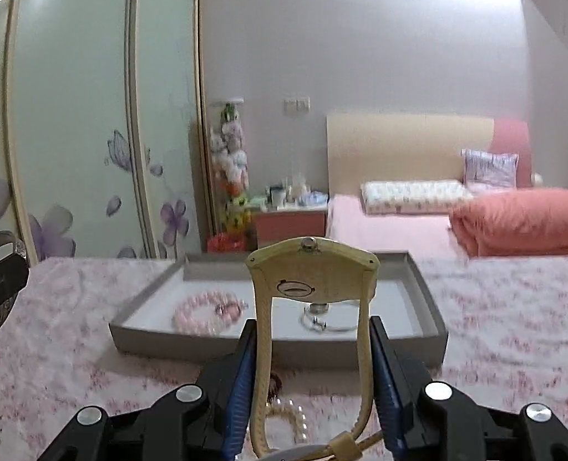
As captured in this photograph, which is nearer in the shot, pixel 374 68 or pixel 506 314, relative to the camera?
pixel 506 314

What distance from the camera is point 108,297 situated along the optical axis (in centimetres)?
44.8

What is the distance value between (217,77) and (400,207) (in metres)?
1.551

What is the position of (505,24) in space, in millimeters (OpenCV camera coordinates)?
(1574, -1547, 1779)

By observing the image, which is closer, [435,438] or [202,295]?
[435,438]

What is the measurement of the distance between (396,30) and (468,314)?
2263mm

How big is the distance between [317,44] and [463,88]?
1.056m

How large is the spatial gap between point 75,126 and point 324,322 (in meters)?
1.300

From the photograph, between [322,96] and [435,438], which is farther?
[322,96]

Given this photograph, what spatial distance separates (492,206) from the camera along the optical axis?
3.689ft

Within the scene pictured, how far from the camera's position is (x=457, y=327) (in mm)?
314

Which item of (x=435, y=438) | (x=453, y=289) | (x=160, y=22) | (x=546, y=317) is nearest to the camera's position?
(x=435, y=438)

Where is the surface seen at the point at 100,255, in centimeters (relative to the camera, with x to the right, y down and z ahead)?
(-79.5, 9.9, 132.8)

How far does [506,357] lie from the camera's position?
0.823 feet

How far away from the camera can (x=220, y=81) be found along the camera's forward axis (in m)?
2.257

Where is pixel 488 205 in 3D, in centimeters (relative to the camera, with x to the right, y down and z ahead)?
(78.3, -10.4, 115.1)

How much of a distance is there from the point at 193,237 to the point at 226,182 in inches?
16.84

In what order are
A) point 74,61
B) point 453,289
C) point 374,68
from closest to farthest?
1. point 453,289
2. point 74,61
3. point 374,68

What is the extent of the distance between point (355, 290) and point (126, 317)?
0.310 meters

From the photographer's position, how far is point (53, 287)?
0.488m

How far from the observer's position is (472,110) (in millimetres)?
2017

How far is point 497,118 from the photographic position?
198.3cm

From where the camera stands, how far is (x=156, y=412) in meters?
0.065
